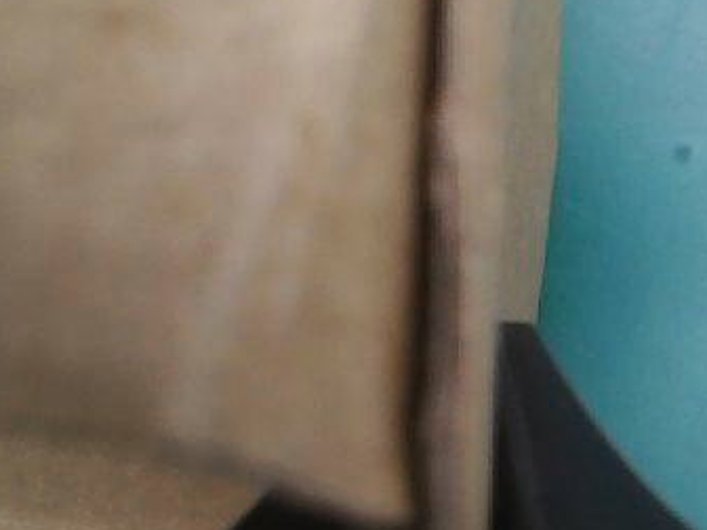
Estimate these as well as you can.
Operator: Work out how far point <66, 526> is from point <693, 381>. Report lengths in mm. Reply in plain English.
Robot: Looks like 144 millimeters.
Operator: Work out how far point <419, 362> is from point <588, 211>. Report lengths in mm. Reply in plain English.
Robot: Looks like 156 millimeters.
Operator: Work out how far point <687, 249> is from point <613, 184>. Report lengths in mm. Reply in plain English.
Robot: Looks like 24 millimeters.
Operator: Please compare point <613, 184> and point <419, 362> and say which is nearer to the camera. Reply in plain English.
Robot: I'd say point <419, 362>.
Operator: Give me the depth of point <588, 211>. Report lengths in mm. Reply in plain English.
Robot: It's about 254 millimeters away.
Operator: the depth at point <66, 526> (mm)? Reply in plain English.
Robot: Around 220 millimeters.
